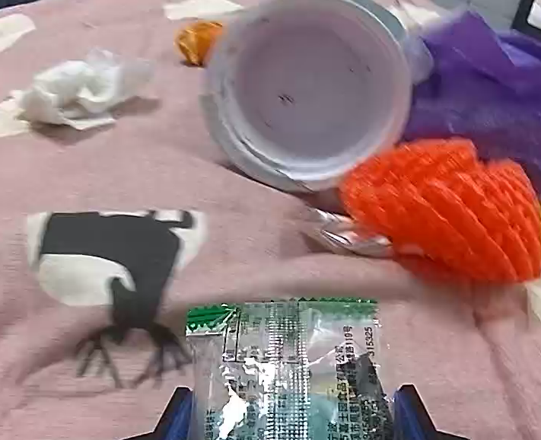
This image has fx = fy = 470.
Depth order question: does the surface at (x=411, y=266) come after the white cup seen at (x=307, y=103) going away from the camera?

No.

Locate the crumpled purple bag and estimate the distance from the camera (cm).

(x=524, y=110), 21 centimeters

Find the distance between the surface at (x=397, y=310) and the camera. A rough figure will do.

16 centimeters.

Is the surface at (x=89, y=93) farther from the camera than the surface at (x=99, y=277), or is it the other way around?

The surface at (x=89, y=93).

